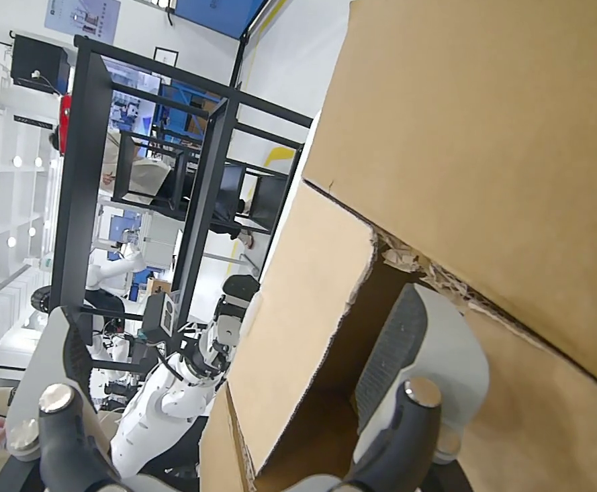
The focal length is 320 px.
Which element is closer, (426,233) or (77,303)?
(426,233)

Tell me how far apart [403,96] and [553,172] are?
0.280 feet

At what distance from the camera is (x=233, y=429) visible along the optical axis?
290 mm

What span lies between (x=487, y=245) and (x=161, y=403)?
0.537 metres

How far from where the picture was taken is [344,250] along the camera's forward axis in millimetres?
197

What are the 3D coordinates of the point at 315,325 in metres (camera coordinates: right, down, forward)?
(0.010, 0.054, 0.212)

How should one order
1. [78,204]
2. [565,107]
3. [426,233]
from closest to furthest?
[565,107]
[426,233]
[78,204]

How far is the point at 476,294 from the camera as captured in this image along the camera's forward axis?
0.412ft

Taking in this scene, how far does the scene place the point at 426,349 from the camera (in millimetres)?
82

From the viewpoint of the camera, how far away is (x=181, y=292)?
912 millimetres

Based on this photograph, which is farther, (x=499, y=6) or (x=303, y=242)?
(x=303, y=242)

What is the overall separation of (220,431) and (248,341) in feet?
0.332

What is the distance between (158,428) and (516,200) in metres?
0.584

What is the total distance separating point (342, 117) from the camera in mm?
223

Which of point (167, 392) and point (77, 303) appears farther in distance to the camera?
point (77, 303)

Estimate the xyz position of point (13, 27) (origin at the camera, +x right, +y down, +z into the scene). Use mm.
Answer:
(-2859, -2246, 2912)

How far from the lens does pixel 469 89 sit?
13.9 cm

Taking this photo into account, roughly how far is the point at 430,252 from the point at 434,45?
9.4cm

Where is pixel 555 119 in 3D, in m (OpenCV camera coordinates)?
(0.077, -0.038, 0.109)

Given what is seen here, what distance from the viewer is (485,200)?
0.125 meters

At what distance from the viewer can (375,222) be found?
17.5cm

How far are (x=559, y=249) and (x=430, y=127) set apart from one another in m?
0.075

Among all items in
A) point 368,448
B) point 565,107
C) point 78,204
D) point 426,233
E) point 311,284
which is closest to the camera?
point 368,448
